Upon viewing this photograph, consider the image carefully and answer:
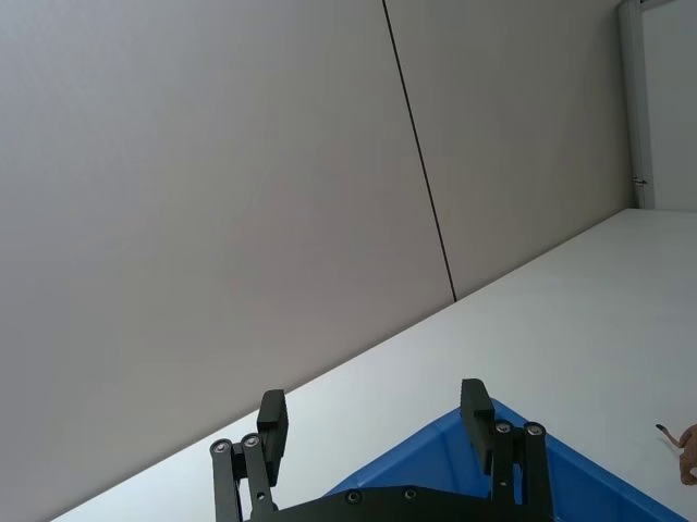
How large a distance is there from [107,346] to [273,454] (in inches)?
14.74

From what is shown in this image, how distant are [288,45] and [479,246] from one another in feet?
1.302

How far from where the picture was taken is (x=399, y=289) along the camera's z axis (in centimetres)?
61.1

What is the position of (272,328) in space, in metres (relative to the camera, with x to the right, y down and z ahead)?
(-0.096, 0.093, 0.533)

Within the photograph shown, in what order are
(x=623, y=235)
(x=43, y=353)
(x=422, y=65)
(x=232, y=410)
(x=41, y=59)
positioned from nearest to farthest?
(x=41, y=59) → (x=43, y=353) → (x=232, y=410) → (x=422, y=65) → (x=623, y=235)

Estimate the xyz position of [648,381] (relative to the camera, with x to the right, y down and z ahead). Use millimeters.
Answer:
(282, 120, 402)

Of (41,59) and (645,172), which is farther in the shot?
(645,172)

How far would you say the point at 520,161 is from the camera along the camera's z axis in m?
0.674

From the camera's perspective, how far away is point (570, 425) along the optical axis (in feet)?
1.243

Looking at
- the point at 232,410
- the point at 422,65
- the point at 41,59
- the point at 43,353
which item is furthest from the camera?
the point at 422,65

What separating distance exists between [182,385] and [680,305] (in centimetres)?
58.5

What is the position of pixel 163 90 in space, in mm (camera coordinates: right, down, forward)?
(-194, -170, 442)

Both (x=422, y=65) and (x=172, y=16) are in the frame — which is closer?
(x=172, y=16)

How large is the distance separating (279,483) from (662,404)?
355mm

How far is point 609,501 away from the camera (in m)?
0.246

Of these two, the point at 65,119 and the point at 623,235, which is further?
the point at 623,235

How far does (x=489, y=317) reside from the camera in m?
0.588

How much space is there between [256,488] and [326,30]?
19.99 inches

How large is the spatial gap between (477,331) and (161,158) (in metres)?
0.434

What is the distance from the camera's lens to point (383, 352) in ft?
1.884

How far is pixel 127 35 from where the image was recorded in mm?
421

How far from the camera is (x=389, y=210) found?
23.01 inches

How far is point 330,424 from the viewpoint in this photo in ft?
1.531
